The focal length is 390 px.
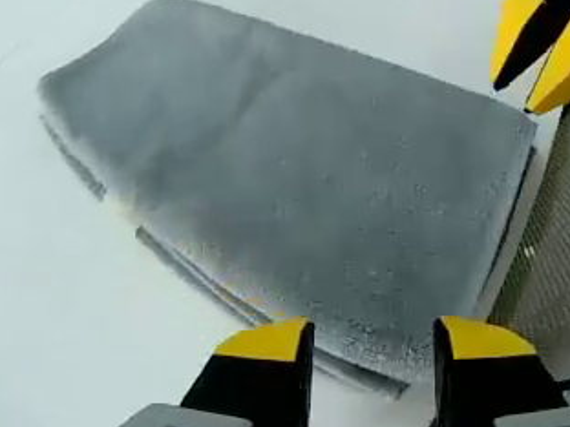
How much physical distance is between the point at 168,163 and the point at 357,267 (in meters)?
0.124

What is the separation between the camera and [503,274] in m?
0.177

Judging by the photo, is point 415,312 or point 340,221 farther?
point 340,221

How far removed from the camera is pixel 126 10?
0.384 m

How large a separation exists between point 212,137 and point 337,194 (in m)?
0.087

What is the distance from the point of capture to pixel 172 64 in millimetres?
277

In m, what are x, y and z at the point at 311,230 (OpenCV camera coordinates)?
(0.012, 0.008, 0.187)

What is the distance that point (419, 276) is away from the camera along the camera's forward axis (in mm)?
166

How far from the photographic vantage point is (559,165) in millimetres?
204

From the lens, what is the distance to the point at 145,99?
0.260 meters

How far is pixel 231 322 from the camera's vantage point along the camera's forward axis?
0.617 ft

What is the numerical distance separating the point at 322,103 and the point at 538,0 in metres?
0.143

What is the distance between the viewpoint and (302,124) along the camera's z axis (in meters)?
0.227

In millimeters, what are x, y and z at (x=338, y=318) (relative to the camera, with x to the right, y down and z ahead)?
(21, 44, 159)

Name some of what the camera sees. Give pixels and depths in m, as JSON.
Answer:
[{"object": "grey towel", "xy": [300, 159], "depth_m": 0.214}]

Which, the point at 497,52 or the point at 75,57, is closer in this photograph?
the point at 497,52

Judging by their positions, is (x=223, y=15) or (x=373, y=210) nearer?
(x=373, y=210)

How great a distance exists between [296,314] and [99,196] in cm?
16.0
